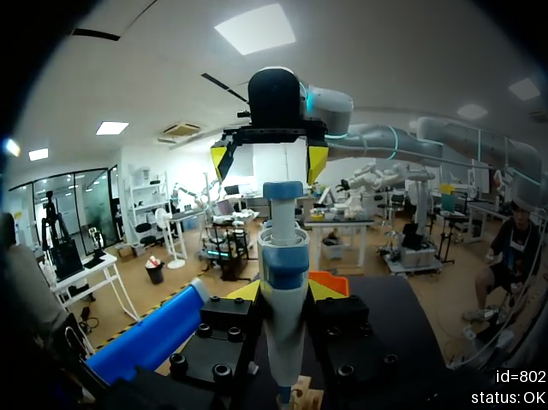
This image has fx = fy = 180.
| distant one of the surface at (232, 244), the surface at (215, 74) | surface at (232, 244) |
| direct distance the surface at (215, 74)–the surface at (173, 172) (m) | 3.8 |
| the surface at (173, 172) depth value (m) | 4.5 |
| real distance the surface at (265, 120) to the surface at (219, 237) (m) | 2.8 |
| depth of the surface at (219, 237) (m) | 2.8 |
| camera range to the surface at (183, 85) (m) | 1.7 |
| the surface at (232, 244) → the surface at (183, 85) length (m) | 2.5 |
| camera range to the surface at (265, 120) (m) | 0.2 |
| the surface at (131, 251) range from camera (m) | 2.8 |
